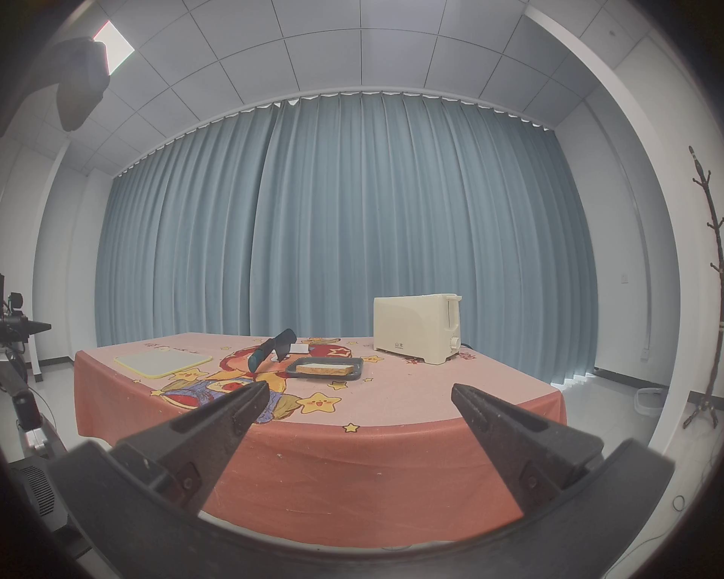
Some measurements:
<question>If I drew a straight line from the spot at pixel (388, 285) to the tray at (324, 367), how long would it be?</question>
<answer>about 0.99m</answer>
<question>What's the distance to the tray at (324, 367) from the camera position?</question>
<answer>about 0.35m</answer>
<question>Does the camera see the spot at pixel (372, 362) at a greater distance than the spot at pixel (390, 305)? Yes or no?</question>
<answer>no</answer>
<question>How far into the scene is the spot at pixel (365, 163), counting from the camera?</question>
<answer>about 1.32m</answer>
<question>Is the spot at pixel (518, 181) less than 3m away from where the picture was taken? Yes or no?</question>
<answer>yes</answer>
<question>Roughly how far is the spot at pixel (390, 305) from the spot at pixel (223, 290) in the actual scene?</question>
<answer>about 1.34m</answer>
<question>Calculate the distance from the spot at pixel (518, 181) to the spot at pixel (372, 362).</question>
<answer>about 2.00m</answer>
